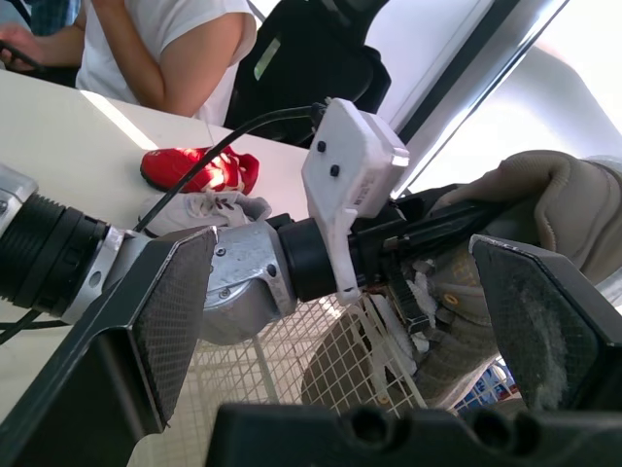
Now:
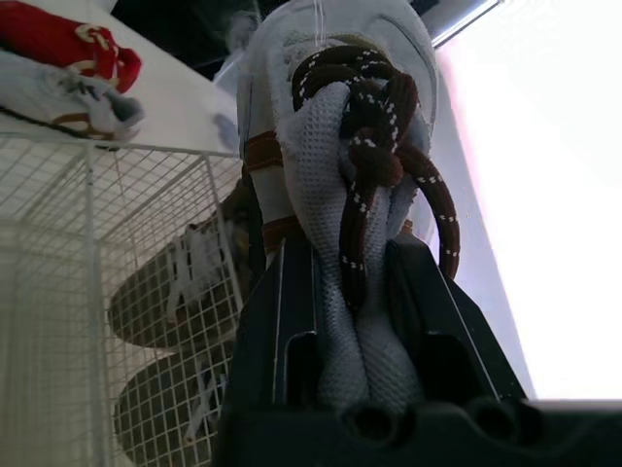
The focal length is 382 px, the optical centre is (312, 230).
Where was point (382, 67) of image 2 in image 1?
moved
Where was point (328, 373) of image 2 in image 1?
moved
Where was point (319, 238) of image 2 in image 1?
moved
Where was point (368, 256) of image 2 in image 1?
moved
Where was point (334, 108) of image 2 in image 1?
moved
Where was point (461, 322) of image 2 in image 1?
on the gripper
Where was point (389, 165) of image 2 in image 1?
moved
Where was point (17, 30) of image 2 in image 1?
[164, 173]
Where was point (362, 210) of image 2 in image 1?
moved
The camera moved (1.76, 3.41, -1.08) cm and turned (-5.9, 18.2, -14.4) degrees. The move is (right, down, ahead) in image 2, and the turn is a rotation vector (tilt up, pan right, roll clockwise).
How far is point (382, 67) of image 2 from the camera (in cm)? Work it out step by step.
Same point in image 1: it moved, so can't triangulate
Depth by eye: about 8.5 cm
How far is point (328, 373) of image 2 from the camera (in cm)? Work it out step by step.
Same point in image 1: it moved, so can't triangulate
Depth by eye: about 6.6 cm
